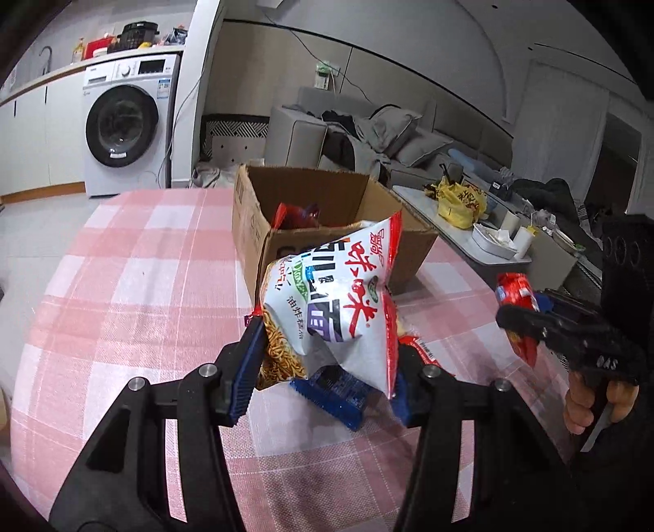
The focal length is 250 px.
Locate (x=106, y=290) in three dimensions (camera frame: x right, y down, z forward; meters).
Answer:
(-0.292, 0.044, 0.245)

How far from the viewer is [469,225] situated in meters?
1.20

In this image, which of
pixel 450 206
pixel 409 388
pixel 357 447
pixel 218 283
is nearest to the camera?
pixel 409 388

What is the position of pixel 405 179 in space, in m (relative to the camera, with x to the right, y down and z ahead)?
(0.697, -0.673, 2.055)

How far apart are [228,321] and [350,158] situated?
1454 millimetres

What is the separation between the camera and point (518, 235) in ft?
3.85

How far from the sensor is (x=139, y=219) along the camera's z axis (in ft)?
1.24

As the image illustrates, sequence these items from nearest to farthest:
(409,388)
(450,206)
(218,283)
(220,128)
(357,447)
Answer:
(409,388) → (357,447) → (218,283) → (450,206) → (220,128)

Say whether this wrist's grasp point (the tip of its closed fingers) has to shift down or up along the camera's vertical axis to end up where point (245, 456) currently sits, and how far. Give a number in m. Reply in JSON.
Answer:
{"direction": "down", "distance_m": 0.137}

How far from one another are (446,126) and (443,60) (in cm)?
94.4

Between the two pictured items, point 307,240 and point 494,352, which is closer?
point 307,240

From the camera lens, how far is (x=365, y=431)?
0.682 ft

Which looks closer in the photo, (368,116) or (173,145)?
(173,145)

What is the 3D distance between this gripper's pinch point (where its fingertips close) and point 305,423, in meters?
0.14

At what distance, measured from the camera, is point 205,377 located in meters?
0.07

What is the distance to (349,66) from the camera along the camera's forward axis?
80.06 inches

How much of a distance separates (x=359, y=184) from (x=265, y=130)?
6.991ft

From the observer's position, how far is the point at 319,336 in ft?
0.32

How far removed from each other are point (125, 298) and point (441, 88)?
3568mm

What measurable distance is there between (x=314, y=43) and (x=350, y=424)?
106.08 inches

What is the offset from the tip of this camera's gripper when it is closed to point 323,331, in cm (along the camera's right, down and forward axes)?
(0.0, -0.8, -3.8)

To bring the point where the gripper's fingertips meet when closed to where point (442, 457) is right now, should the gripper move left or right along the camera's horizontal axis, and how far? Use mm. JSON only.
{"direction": "right", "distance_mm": 28}

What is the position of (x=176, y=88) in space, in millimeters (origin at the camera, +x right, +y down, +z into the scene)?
(-961, -1101, 1167)

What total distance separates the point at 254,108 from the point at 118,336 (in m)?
2.38

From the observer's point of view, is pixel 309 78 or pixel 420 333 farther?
pixel 309 78

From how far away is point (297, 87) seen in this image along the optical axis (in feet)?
6.67

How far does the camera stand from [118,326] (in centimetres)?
21.6
